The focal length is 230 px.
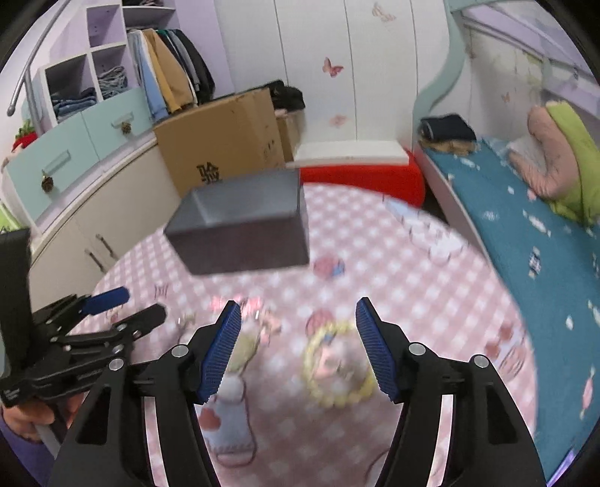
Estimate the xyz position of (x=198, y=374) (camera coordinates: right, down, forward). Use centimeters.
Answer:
(-3.3, 4.3, 6.6)

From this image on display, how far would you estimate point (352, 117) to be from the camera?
4.156 feet

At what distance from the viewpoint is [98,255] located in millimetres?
587

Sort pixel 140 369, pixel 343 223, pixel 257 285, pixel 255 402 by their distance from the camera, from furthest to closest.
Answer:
pixel 343 223, pixel 257 285, pixel 255 402, pixel 140 369

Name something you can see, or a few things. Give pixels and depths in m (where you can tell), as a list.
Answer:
- red bench (359,175): 1.172 m
- bracelet (333,367)

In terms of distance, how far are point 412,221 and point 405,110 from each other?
1342mm

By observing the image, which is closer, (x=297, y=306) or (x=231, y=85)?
(x=297, y=306)

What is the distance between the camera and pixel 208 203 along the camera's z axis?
23.5cm

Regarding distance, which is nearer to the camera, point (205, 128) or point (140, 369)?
point (140, 369)

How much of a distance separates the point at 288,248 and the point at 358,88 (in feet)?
4.54

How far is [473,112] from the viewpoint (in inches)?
38.82

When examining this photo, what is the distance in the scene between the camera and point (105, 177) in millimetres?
598

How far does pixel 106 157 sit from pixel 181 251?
867mm

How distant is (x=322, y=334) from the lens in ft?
0.59

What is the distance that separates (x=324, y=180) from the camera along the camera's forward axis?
122.6 cm

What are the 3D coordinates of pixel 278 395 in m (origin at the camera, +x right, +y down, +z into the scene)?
(-0.013, 0.111, 0.150)

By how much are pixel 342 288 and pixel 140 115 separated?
3.778 feet

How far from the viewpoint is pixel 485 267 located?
0.626 feet
